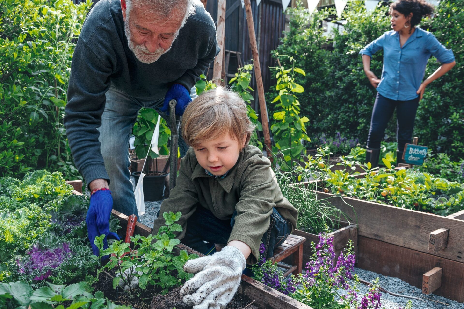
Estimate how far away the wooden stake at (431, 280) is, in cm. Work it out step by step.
Opposite edges: (431, 269), (431, 293)
Physical span ≈ 12.8 cm
Span in the image = 293 − 269 = 24 px
Focal length ≈ 340 px
Depth = focal length × physical span ÷ span in the image = 340 × 12.8 ÷ 24 = 181.3 cm
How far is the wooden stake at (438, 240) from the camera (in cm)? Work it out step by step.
Opposite edges: (438, 228), (438, 251)
Physical span ≈ 11.9 cm
Span in the image = 251 − 228 = 23 px
Depth = focal length × physical span ÷ span in the image = 340 × 11.9 ÷ 23 = 175.9 cm
